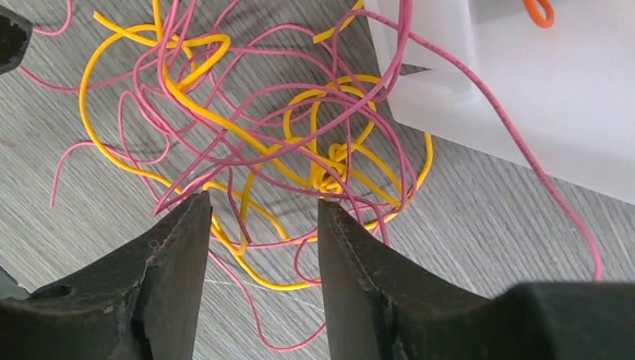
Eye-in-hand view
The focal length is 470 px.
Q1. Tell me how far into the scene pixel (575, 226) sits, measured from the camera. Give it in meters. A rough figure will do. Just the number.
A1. 0.17

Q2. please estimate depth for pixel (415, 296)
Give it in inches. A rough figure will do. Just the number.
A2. 3

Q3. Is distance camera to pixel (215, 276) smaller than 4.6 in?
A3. no

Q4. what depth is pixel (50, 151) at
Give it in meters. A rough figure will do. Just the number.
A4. 0.18

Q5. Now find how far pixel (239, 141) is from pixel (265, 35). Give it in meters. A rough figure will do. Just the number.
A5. 0.04

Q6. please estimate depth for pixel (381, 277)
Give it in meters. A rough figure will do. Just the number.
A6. 0.09

